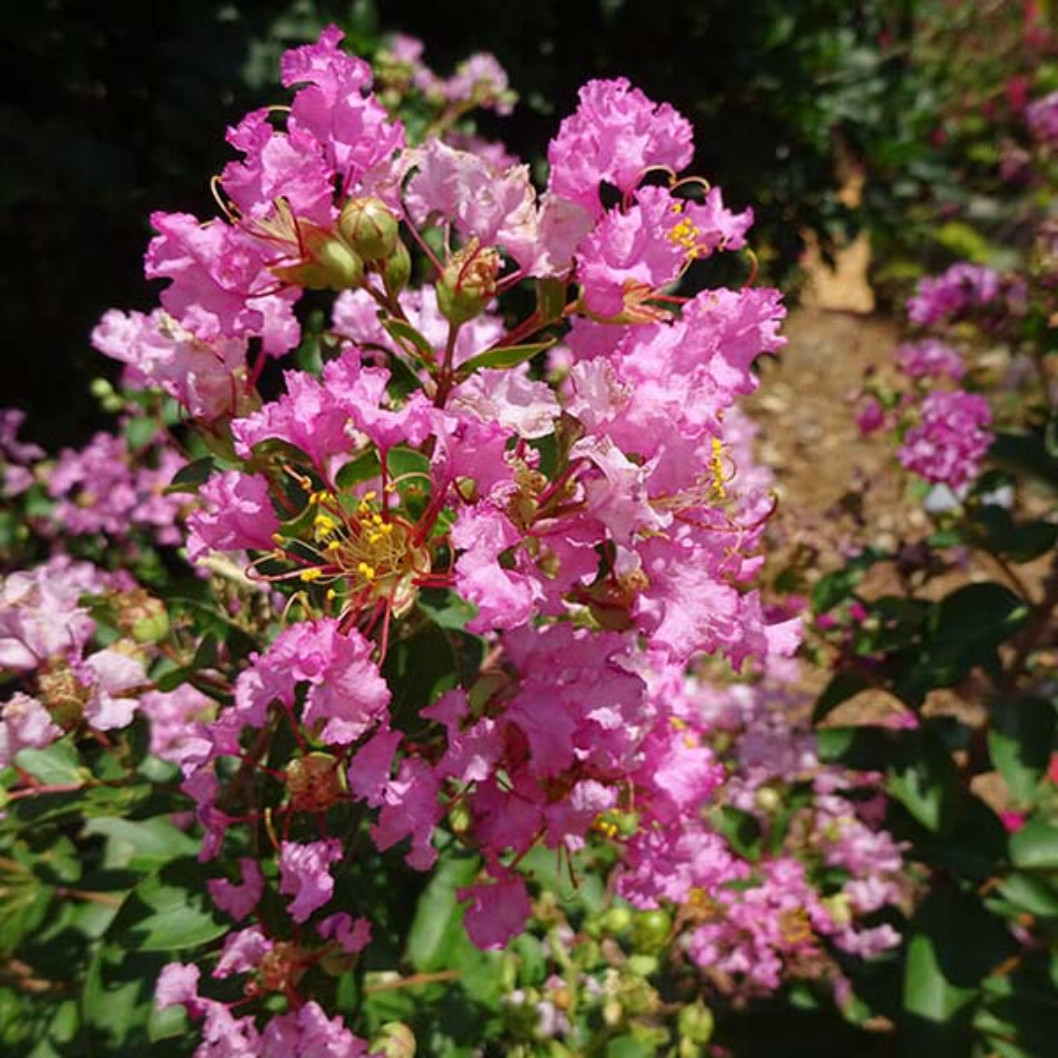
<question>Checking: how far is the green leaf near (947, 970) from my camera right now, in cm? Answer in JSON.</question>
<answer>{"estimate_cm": 38.7}</answer>
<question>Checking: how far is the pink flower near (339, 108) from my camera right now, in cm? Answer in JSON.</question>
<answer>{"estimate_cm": 24.6}</answer>
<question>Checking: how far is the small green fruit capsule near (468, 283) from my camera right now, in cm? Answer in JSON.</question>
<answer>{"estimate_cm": 24.2}</answer>
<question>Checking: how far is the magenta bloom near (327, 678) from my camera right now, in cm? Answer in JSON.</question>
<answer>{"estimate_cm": 23.2}</answer>
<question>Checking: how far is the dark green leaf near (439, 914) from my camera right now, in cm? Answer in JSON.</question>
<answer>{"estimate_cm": 32.6}</answer>
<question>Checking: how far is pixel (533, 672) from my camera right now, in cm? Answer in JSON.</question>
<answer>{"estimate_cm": 25.0}</answer>
